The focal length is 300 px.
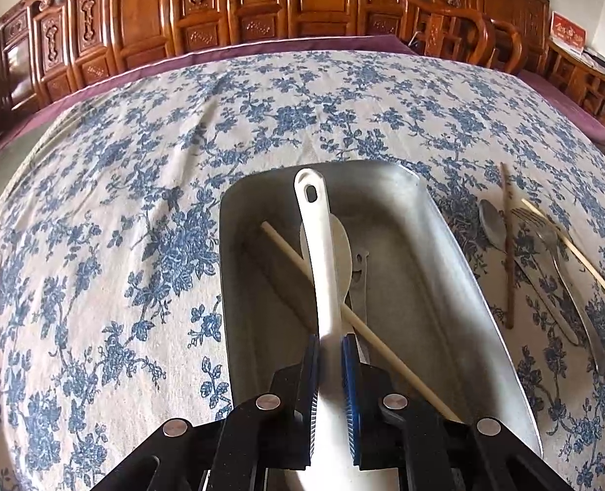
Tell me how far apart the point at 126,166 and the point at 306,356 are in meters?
0.30

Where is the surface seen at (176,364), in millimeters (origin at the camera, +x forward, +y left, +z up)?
(163, 78, -70)

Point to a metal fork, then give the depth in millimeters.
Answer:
[536, 224], 226 millimeters

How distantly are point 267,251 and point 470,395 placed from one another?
15.7cm

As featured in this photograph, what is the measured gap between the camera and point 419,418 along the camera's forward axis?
0.07 meters

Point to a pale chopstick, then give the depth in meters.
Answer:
(283, 244), 0.191 meters

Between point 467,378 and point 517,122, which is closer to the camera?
point 467,378

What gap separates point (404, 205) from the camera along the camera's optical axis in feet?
0.64

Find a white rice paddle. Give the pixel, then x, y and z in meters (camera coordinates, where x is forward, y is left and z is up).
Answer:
(320,249), at (0.127, -0.007, -0.002)

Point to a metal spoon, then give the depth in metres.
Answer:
(494, 229), 0.216 metres

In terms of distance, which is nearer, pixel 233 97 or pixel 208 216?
pixel 208 216

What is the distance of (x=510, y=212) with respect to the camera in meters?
0.23

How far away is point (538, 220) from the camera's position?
0.23 m

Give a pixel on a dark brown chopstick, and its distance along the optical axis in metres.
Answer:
(507, 249), 0.208 metres

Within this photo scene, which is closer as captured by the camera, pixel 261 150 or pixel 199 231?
pixel 199 231

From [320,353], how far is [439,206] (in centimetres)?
17.9

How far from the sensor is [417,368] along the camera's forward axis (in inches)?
6.17

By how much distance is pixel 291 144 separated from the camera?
0.29 meters

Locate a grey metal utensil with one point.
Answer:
(361, 278)

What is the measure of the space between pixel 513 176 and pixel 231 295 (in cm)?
31.1

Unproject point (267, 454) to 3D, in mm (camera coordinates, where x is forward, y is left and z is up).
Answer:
(64, 10, -53)

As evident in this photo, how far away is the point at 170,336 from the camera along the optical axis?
175 mm

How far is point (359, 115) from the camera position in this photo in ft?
1.08
